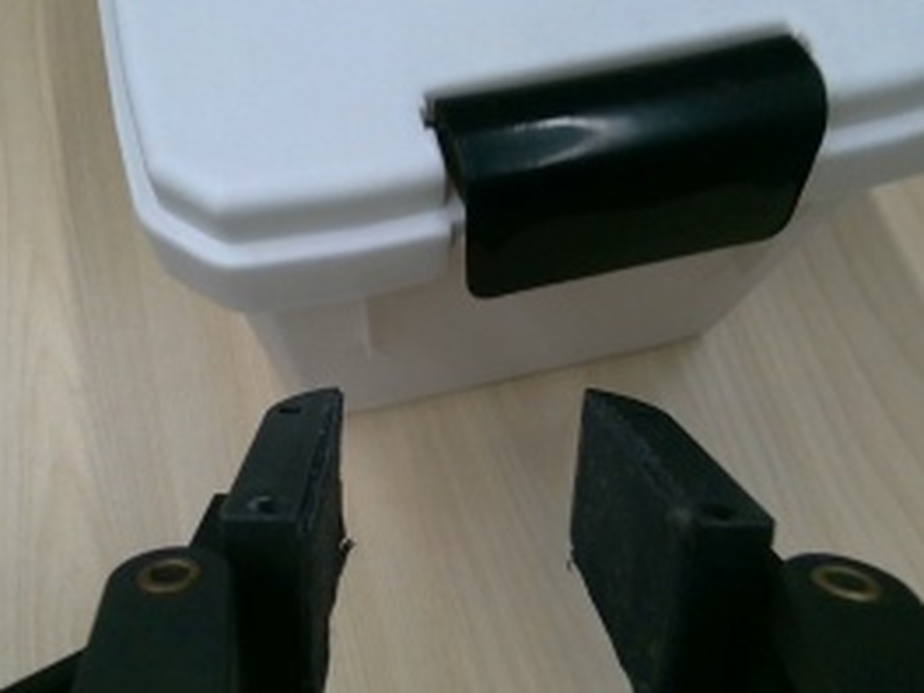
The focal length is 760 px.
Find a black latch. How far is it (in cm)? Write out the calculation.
Pixel: (635, 166)
Edge pixels: (464, 197), (825, 125)
Apparent span = sqrt((825 - 464)**2 + (197 - 125)**2) = 368 px
Actual span ~ 6.6 cm
Distance from the camera = focal length * actual span / apparent span = 760 * 6.6 / 368 = 13.6 cm
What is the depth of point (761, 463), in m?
0.261
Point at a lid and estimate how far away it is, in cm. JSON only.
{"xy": [285, 71], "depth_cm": 13.7}
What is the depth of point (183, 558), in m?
0.071
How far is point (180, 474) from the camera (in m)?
0.262
